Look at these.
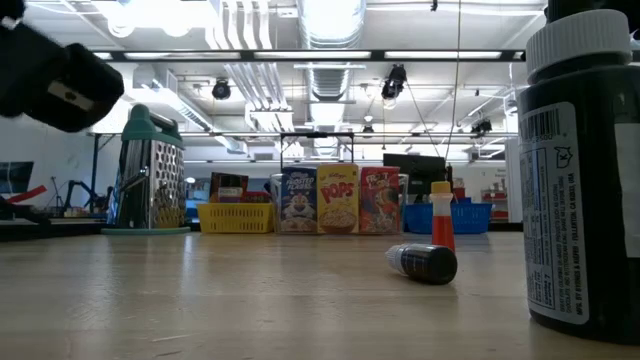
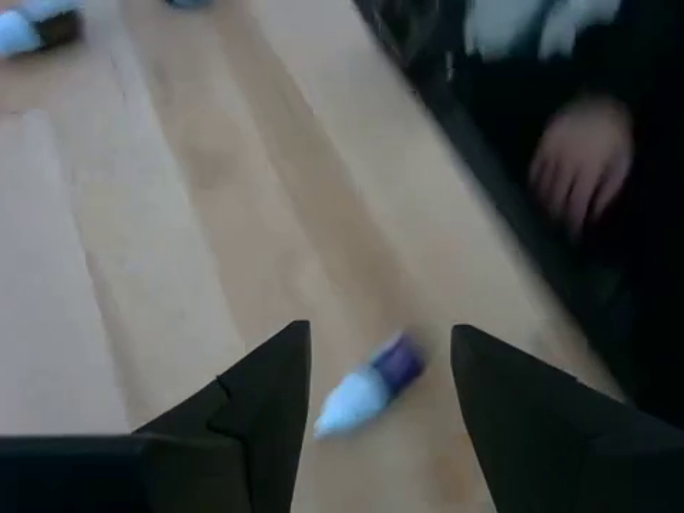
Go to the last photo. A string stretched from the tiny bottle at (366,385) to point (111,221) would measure 124mm.
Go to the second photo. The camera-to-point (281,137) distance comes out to 231mm.
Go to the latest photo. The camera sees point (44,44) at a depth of 222mm.
